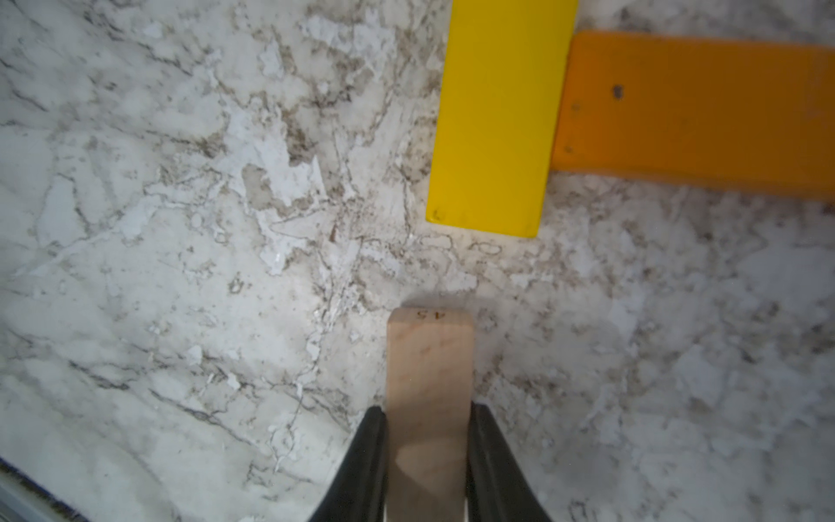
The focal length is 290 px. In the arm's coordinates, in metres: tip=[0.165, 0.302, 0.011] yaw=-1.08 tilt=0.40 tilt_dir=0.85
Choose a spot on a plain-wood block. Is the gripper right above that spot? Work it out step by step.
Plain-wood block: pixel (429, 356)
Going straight down, the gripper lands at: (421, 425)
Gap right in the picture ≈ 0.004 m
Gap up in the picture ≈ 0.026 m
Picture right, in the arm's axes = (cos(yaw), sin(yaw)) = (cos(-1.08), sin(-1.08)) = (0.471, -0.882)
Picture up, in the arm's axes = (-sin(yaw), cos(yaw)) = (0.882, 0.471)
Move = gap right × picture right + gap up × picture up = 0.004 × (0.471, -0.882) + 0.026 × (0.882, 0.471) = (0.025, 0.009) m
Target = tip + move = (0.165, 0.302) + (0.025, 0.009) = (0.190, 0.311) m
Distance to move = √(0.025² + 0.009²) = 0.027 m
Lined up (within 0.02 m)? 0.027 ≥ 0.02, so no
